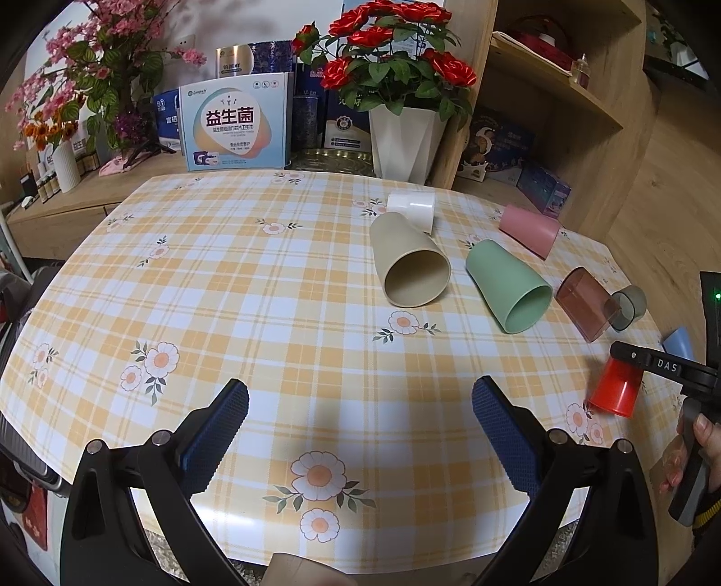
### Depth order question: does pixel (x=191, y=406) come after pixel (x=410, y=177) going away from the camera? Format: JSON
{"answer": false}

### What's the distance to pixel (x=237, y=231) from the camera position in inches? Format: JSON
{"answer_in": 13.7}

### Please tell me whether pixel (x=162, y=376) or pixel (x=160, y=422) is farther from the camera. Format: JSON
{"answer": "pixel (x=162, y=376)"}

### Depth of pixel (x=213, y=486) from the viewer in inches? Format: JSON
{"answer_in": 5.7}

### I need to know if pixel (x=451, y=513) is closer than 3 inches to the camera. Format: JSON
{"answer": false}

